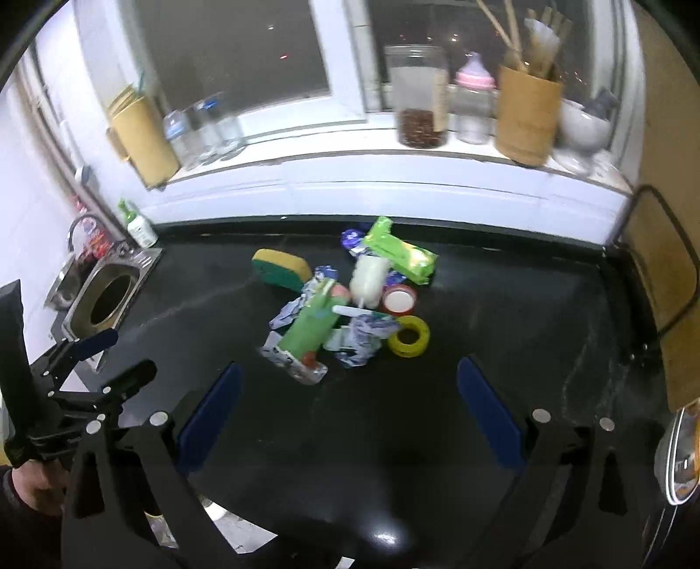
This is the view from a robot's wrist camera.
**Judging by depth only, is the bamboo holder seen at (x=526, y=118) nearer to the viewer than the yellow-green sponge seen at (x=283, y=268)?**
yes

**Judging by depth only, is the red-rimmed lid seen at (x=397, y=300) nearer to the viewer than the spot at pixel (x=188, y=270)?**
yes

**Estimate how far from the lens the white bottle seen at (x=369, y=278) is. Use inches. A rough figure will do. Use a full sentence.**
Seen from the camera, the white bottle seen at (x=369, y=278) lies at a depth of 16 in.

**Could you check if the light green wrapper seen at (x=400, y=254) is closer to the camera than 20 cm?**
no

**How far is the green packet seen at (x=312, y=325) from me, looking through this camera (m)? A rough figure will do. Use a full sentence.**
The distance between the lens and the green packet seen at (x=312, y=325) is 0.35 m.

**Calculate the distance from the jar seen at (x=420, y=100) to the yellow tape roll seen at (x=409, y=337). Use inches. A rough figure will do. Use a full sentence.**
The jar seen at (x=420, y=100) and the yellow tape roll seen at (x=409, y=337) sit about 13 in from each other.

